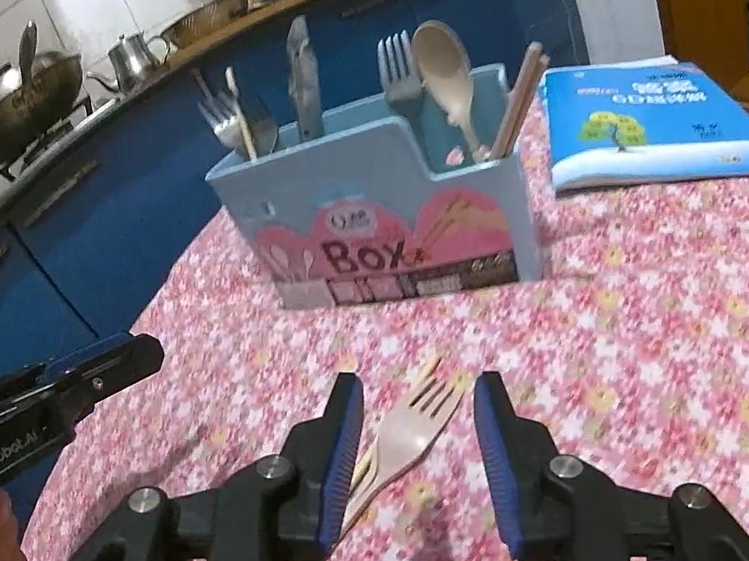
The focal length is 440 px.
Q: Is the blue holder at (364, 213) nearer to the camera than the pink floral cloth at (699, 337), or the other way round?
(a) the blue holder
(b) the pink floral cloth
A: b
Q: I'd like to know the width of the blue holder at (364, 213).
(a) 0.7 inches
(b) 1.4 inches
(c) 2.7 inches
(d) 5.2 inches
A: d
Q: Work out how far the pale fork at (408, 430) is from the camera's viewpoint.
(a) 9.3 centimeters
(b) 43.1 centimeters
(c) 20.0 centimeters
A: c
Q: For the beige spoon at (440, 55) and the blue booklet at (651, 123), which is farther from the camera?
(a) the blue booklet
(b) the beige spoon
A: a
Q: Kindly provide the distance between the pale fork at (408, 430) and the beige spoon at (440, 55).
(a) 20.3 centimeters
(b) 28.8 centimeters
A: a
